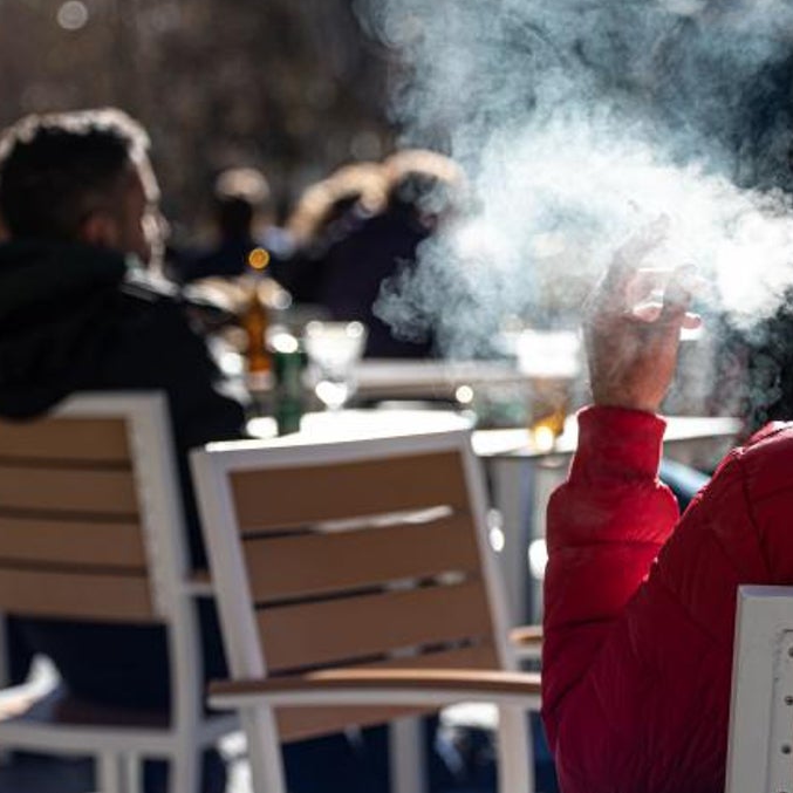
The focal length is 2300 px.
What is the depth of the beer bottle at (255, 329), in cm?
585.2
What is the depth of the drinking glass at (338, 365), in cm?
518.0
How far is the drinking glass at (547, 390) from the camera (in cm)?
460.5
